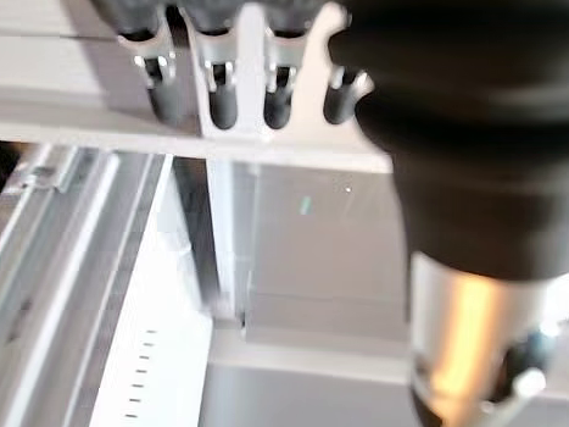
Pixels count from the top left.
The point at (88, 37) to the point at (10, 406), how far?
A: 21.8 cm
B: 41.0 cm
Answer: A
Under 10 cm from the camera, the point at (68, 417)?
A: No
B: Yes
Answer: A
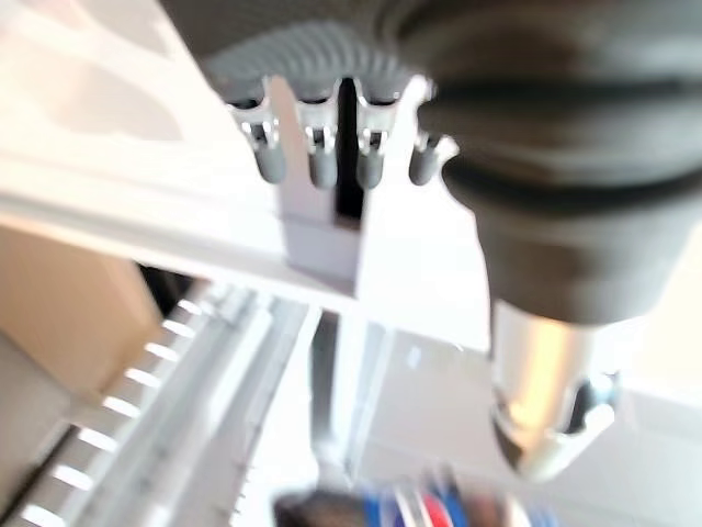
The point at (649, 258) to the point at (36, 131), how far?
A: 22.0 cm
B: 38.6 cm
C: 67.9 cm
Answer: B
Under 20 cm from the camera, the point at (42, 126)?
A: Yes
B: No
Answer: B
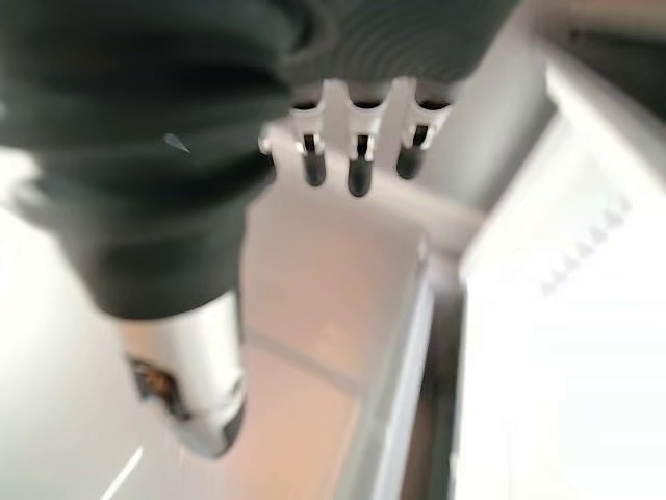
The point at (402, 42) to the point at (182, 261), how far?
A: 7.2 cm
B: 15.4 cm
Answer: A
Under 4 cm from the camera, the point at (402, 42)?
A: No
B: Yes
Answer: A
